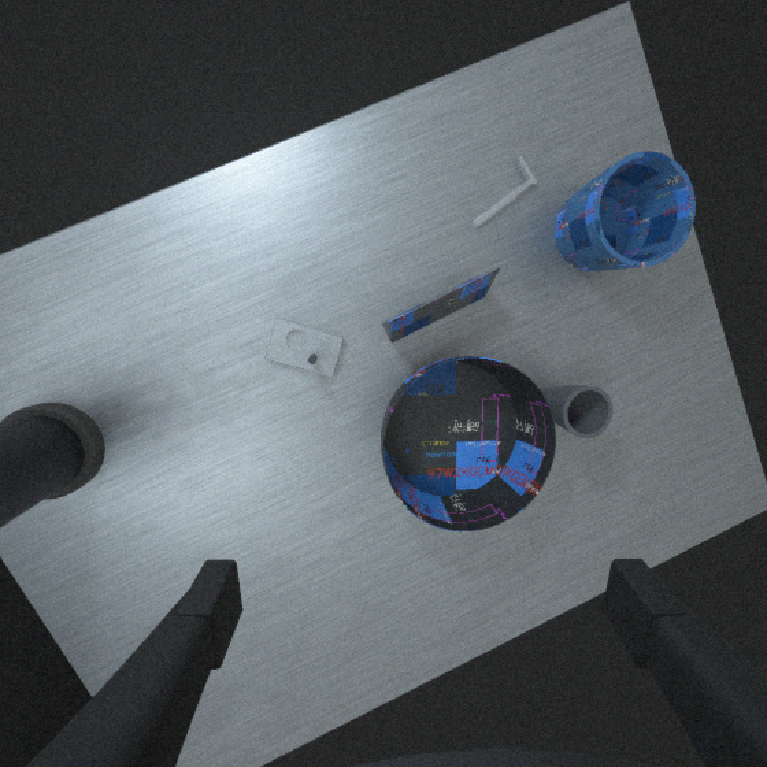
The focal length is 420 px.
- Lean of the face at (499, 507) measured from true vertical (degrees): 5°
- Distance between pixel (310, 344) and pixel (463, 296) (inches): 6in
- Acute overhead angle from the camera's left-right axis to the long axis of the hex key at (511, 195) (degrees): 37°
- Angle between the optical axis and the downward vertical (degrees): 10°
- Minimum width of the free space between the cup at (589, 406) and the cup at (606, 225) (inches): 4in
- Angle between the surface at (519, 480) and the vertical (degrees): 8°
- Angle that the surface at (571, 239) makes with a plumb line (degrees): 5°
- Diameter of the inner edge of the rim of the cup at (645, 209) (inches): 4in
